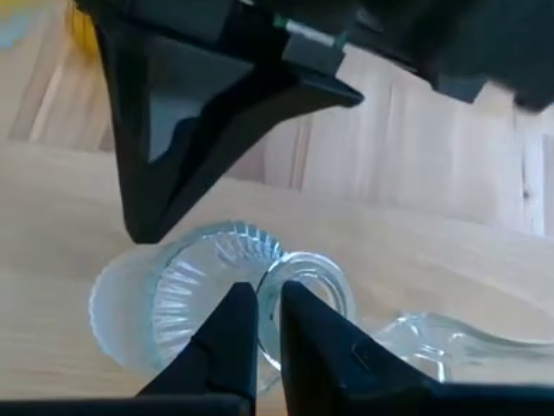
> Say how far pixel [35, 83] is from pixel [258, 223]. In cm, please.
About 17.9 cm
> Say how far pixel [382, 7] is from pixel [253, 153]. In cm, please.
About 27.0 cm
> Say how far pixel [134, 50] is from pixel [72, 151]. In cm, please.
About 17.3 cm
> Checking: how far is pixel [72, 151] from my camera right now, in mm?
About 242 mm
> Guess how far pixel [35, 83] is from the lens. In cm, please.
About 29.3 cm
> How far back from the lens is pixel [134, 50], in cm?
About 9.1 cm
